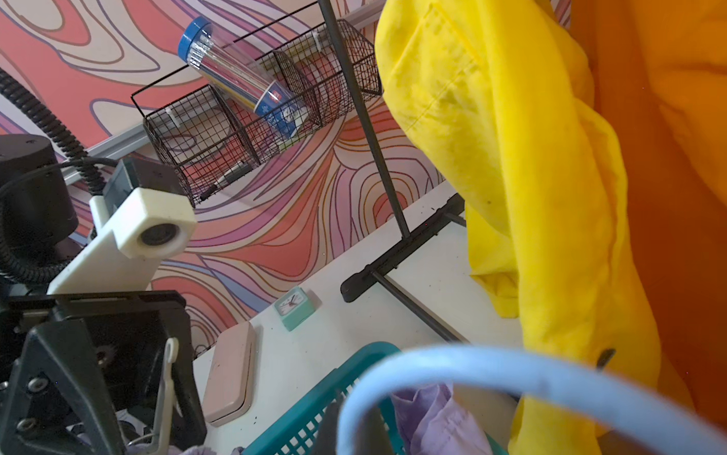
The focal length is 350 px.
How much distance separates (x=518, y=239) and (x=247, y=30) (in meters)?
0.64

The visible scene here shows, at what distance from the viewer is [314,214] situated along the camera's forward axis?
769mm

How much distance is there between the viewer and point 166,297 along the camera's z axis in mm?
232

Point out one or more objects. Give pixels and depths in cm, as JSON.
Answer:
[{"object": "pink case", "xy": [228, 374], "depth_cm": 55.6}, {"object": "small green clock", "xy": [295, 306], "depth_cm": 62.5}, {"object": "white clothespin", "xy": [165, 395], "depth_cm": 18.1}]

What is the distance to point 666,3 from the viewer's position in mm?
155

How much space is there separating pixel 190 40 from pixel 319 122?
213 millimetres

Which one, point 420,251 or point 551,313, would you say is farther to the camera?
point 420,251

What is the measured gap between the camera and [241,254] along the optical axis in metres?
0.72

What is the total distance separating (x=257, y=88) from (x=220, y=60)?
63 millimetres

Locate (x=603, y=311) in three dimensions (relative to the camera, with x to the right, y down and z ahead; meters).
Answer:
(0.085, 0.028, 0.125)

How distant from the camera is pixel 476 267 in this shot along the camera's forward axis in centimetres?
47.5

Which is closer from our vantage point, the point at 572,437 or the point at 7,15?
the point at 572,437

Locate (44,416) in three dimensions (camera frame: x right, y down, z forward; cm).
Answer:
(-15.4, 8.5, 16.3)

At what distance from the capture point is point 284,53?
23.95 inches

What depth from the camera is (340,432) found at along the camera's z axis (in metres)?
0.07

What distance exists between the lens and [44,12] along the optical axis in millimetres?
476

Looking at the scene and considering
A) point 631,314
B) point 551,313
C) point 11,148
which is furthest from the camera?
point 11,148

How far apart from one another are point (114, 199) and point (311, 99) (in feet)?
1.31
